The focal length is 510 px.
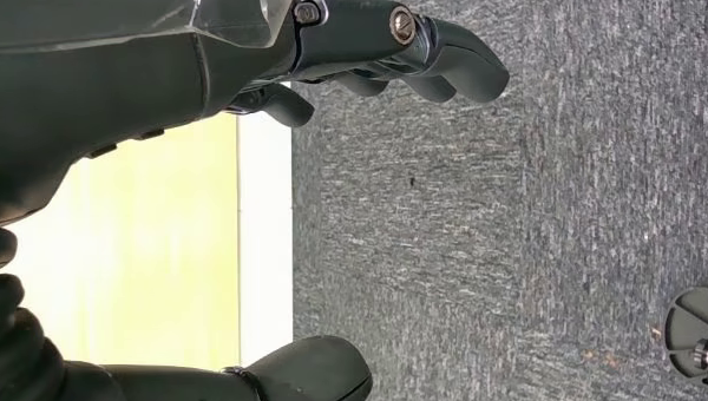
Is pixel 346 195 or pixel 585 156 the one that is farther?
pixel 346 195

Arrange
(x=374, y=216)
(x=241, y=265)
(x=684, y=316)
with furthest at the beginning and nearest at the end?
(x=241, y=265) → (x=374, y=216) → (x=684, y=316)

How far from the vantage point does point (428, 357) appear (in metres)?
0.91

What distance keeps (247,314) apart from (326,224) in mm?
383

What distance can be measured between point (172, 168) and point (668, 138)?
103.8cm

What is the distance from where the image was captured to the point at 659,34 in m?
0.59

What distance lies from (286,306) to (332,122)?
511 millimetres

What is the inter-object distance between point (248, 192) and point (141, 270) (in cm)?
31.7

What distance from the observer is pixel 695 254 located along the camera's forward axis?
558mm

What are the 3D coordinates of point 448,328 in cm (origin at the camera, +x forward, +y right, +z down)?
(87.2, 16.4, 22.1)

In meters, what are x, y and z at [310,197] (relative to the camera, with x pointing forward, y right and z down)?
(1.212, -0.101, -0.006)

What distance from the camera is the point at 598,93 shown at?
64.9cm

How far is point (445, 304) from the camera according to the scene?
87.7 cm

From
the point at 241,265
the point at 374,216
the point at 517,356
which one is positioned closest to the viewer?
the point at 517,356

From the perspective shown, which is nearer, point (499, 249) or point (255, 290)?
point (499, 249)

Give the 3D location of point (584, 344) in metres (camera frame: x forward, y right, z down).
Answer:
(0.668, 0.308, 0.193)

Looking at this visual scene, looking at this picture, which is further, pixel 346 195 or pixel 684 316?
pixel 346 195

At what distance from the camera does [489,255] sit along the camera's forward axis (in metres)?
0.80

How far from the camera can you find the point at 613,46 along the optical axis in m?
0.63

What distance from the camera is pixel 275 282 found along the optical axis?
133.1cm

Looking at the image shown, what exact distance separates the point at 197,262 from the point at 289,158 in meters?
0.35

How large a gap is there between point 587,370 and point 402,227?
0.41 metres

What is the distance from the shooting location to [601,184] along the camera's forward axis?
648 mm
